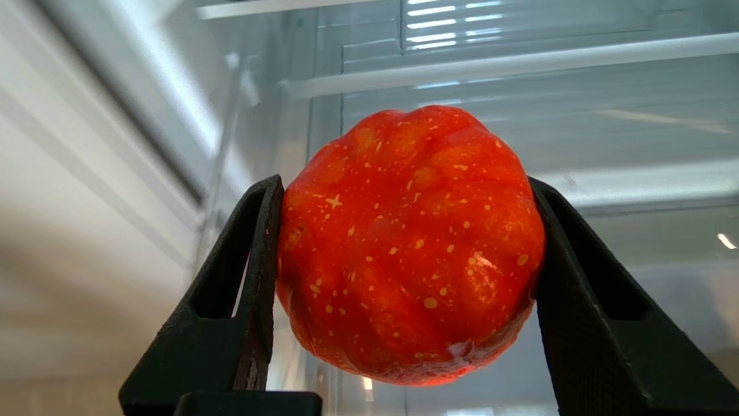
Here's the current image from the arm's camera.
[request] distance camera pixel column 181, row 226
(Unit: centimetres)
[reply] 43 cm
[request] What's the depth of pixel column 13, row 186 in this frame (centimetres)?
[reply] 35 cm
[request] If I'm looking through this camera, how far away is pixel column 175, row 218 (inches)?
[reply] 16 in
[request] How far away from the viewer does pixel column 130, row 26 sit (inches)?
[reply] 9 in
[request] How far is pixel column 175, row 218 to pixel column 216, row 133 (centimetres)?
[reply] 15 cm
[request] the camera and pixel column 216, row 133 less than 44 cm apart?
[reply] Yes
